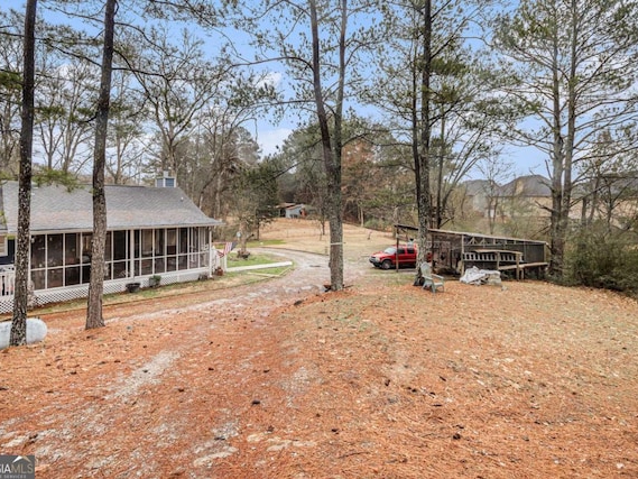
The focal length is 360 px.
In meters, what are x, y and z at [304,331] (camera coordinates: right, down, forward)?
(-0.28, 1.76, 6.80)

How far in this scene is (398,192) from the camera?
2022 centimetres

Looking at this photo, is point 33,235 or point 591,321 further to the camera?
point 33,235

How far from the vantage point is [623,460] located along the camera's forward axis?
3045mm

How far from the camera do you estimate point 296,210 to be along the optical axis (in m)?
58.3

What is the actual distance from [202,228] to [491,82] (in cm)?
1406

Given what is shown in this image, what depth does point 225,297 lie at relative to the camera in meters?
13.2

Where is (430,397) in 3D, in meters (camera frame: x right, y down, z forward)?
(1.29, 1.84, 4.13)

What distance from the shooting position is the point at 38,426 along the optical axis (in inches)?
148

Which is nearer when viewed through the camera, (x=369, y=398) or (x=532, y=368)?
(x=369, y=398)

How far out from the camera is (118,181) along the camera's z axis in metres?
29.2

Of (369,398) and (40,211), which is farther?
(40,211)

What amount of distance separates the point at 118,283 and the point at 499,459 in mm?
15183

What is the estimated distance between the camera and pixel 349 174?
33106mm

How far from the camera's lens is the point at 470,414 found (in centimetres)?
383

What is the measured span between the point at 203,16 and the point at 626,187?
15405 mm

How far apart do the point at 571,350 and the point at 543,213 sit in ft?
95.9

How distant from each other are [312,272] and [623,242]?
13.2 m

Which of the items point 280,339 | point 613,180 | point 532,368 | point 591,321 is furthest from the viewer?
point 613,180

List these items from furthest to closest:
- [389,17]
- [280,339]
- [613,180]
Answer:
[613,180]
[389,17]
[280,339]

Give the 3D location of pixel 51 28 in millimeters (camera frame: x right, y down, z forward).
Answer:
(-5690, -4473, 7597)

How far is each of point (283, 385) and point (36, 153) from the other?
2529 centimetres

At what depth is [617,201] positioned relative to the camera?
14.6 metres
